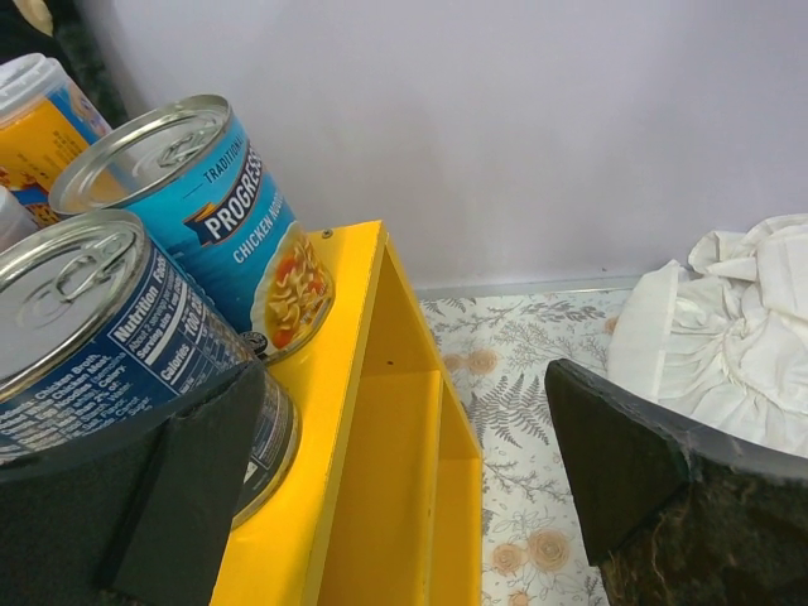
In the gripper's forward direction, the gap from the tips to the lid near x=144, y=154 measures 11.0 centimetres.
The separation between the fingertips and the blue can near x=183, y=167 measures 11.7 centimetres.
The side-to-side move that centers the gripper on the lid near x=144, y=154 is 11.7 centimetres left.
